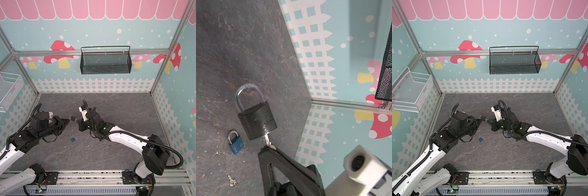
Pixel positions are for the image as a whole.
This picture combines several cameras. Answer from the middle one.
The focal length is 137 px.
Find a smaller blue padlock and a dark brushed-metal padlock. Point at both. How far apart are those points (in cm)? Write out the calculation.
Smaller blue padlock: at (235, 142), depth ≈ 37.8 cm
Dark brushed-metal padlock: at (257, 120), depth ≈ 13.3 cm
Difference across the image ≈ 12.0 cm
Depth difference = 37.8 - 13.3 = 24.5 cm
Distance = sqrt(difference across the image^2 + depth difference^2) = sqrt(12.0^2 + 24.5^2) = 27.3 cm
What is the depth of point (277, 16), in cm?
47.5
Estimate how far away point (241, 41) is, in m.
0.36
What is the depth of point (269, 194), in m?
0.09
